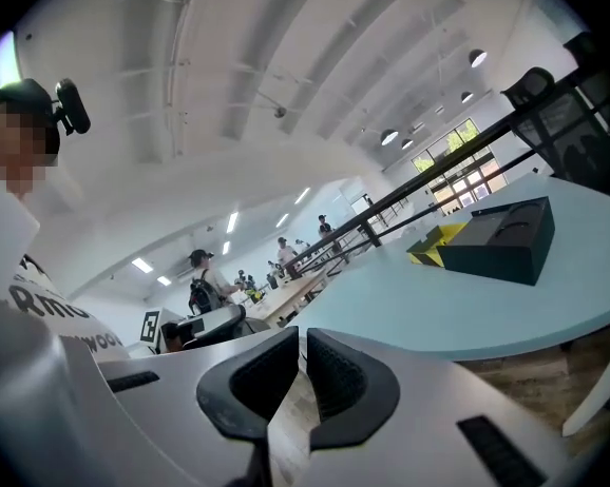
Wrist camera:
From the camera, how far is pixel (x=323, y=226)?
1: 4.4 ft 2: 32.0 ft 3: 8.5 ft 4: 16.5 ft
4

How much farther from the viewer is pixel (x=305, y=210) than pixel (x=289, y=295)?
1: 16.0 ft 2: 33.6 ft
1

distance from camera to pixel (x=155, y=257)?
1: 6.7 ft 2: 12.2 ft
2

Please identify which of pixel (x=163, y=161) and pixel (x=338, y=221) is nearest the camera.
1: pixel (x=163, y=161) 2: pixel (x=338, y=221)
1

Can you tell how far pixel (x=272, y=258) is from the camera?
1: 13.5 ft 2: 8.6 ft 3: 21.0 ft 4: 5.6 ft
3

